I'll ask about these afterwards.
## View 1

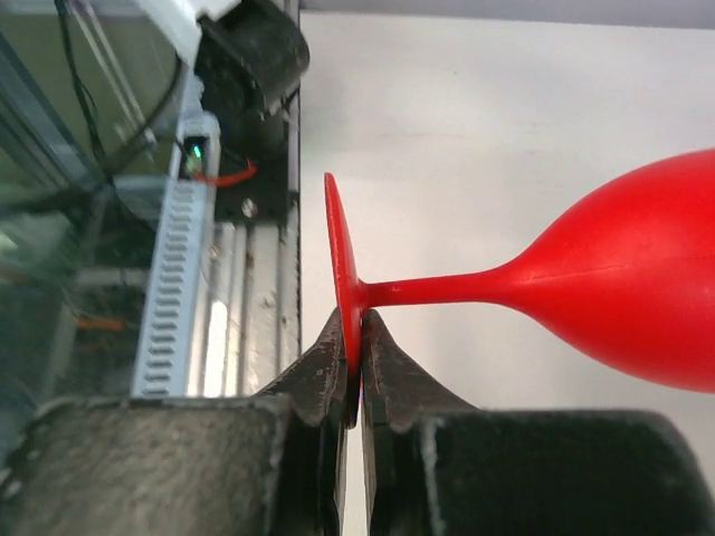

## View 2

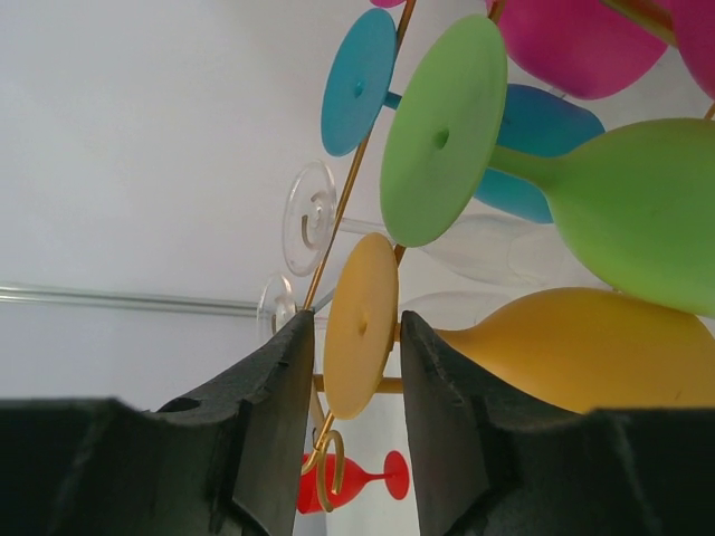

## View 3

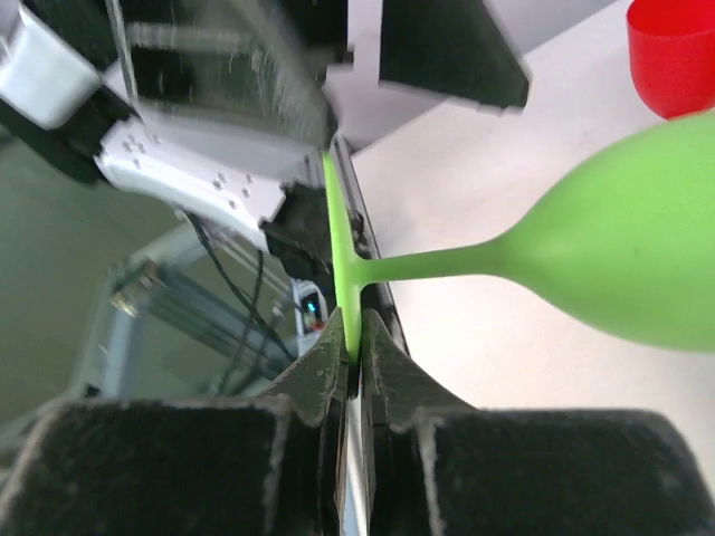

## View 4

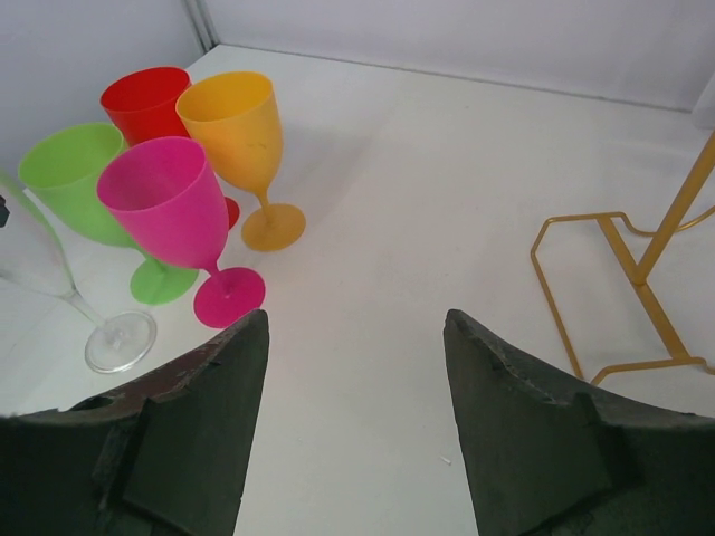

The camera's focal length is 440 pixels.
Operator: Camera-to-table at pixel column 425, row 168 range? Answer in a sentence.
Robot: The table at pixel column 425, row 168 is at a depth of 21.2 inches.
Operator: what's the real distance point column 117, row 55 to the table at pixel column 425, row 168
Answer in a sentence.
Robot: Measured in 3D, the distance from point column 117, row 55 to the table at pixel column 425, row 168 is 22.6 inches.
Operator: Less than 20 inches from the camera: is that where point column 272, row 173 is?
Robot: yes
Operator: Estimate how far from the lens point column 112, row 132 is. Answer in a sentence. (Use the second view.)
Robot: The distance from the camera to point column 112, row 132 is 20.9 inches.
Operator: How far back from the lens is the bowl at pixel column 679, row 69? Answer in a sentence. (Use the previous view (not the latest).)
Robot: In camera coordinates, the bowl at pixel column 679, row 69 has a depth of 12.3 inches.
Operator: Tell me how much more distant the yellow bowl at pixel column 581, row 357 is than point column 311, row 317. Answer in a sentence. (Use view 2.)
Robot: The distance from the camera to the yellow bowl at pixel column 581, row 357 minus the distance to point column 311, row 317 comes out to 1.8 inches.
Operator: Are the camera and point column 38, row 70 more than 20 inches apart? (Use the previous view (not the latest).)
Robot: no
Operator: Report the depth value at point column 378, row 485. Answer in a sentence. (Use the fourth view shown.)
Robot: Along the camera's viewing axis, point column 378, row 485 is 12.7 inches out.
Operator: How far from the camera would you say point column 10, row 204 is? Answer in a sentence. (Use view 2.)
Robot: The range from the camera to point column 10, row 204 is 25.0 inches.
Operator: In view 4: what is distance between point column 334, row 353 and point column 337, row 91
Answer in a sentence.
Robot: The 3D distance between point column 334, row 353 and point column 337, row 91 comes to 17.7 inches.
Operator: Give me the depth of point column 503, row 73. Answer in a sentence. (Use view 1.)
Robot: Point column 503, row 73 is at a depth of 22.0 inches.
